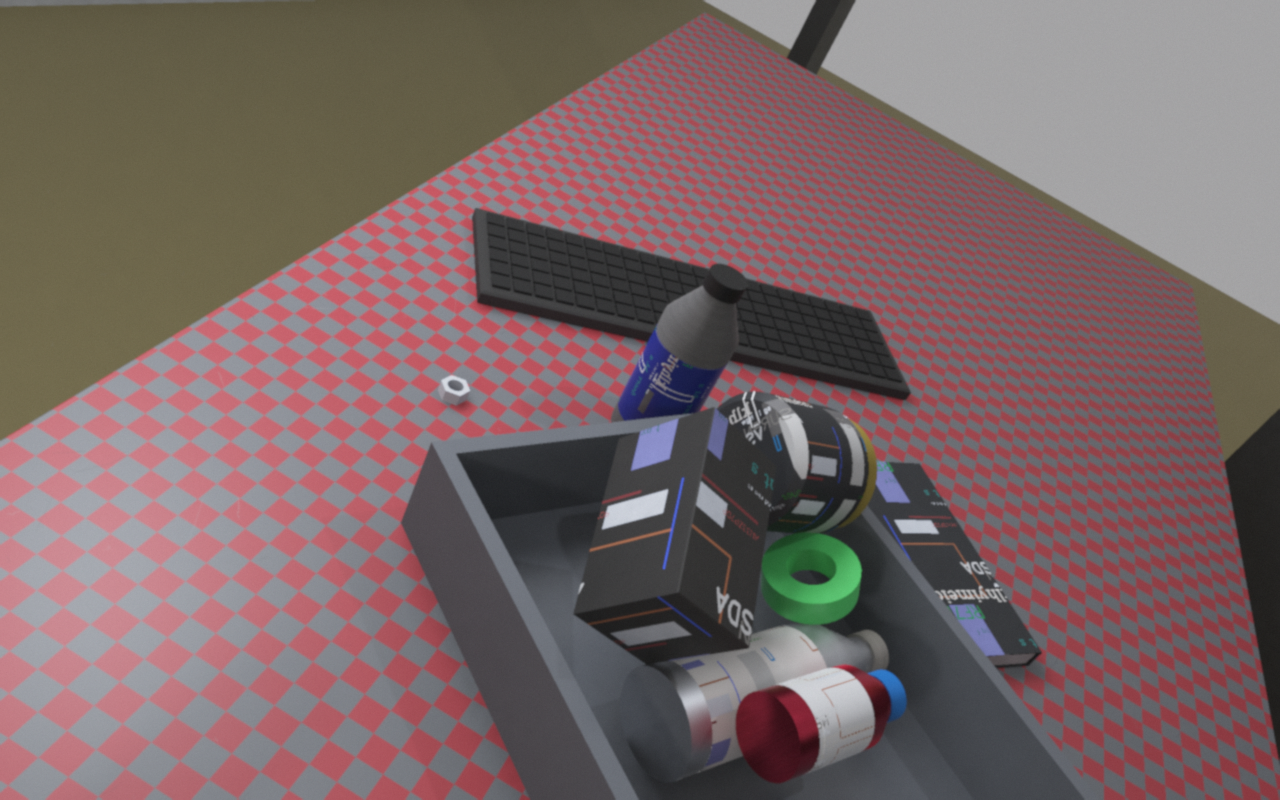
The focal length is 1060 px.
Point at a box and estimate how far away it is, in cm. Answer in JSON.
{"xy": [679, 541], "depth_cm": 55.2}
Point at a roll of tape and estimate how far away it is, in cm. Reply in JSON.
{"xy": [810, 597], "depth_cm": 66.0}
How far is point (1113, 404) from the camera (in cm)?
122.1
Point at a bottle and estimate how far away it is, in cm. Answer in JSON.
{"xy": [710, 690], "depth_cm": 58.9}
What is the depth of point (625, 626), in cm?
57.3
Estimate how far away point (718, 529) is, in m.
0.571
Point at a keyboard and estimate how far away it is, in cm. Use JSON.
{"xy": [651, 281], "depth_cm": 98.8}
